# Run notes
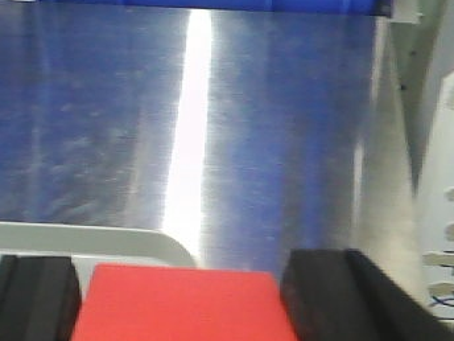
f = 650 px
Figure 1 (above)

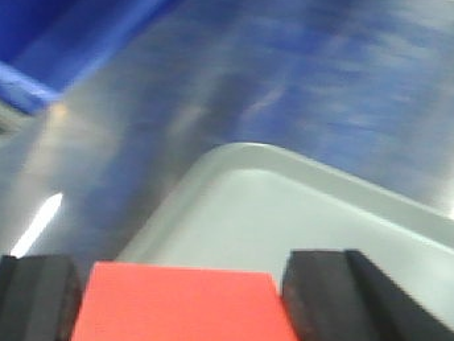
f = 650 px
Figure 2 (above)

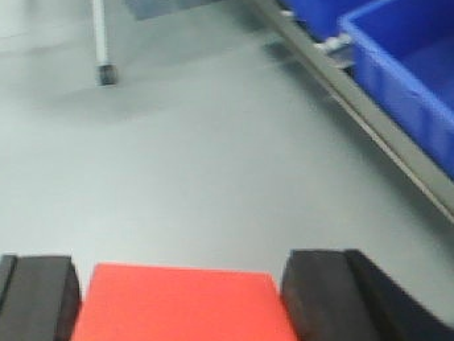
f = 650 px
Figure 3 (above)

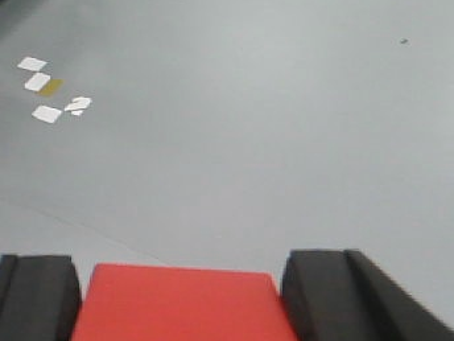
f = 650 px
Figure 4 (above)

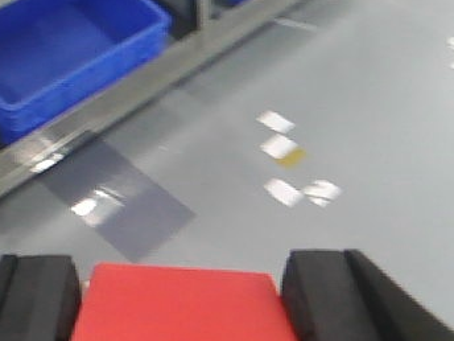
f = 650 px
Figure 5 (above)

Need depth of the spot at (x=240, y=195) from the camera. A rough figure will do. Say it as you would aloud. One hundred thirty-seven centimetres.
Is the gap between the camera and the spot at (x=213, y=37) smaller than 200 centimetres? Yes.
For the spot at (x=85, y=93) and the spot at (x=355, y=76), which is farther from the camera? The spot at (x=355, y=76).
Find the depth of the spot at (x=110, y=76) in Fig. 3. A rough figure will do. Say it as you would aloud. One hundred sixty-four centimetres.
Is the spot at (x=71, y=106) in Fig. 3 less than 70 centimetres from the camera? No.
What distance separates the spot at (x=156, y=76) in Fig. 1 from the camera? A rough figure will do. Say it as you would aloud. Forty-nine centimetres.
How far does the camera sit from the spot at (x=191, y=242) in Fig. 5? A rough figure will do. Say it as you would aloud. One hundred thirty centimetres.
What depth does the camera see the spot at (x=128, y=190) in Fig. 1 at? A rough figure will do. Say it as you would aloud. Forty-one centimetres.
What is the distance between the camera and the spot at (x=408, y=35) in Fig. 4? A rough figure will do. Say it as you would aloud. One hundred seventy-two centimetres.
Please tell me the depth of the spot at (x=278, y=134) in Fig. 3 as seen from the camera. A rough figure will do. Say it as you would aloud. One hundred fifty-three centimetres.
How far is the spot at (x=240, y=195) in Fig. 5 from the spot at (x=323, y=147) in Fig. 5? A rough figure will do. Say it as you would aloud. Twenty-three centimetres.
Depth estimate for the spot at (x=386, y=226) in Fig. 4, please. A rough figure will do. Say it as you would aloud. One hundred thirty-two centimetres.
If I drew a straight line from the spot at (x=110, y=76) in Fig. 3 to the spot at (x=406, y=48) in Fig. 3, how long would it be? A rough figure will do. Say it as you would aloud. Seventy-three centimetres.
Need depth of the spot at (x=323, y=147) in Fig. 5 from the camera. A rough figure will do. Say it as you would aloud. One hundred forty-six centimetres.
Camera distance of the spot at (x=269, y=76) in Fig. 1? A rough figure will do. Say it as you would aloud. Forty-nine centimetres.
